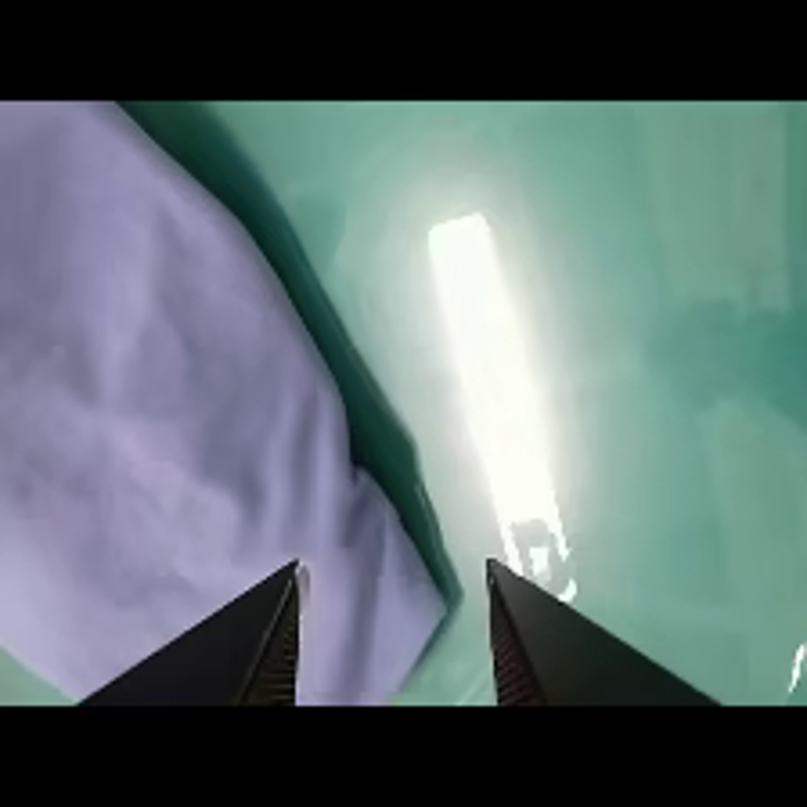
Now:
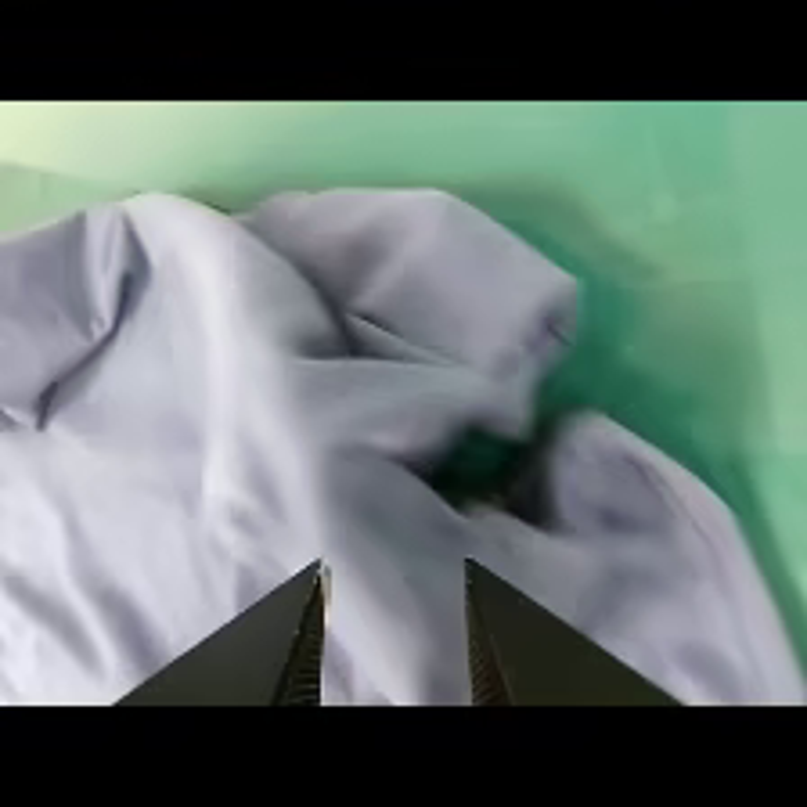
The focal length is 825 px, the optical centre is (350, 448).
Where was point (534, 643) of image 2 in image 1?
on the gripper
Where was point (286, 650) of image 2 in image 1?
on the gripper
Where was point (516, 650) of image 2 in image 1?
on the gripper
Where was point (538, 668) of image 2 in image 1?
on the gripper
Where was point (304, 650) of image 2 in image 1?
on the gripper
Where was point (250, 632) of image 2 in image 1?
on the gripper
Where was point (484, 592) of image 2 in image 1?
on the gripper
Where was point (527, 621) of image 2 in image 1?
on the gripper
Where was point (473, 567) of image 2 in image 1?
on the gripper
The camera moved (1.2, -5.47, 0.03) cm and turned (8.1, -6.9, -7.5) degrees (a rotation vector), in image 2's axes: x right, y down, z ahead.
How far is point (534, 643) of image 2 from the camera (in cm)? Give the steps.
In image 1: it moves with the camera, so can't triangulate
Depth by eye ≈ 14.8 cm
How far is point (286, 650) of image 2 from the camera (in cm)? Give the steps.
In image 1: it moves with the camera, so can't triangulate
Depth by eye ≈ 15.4 cm
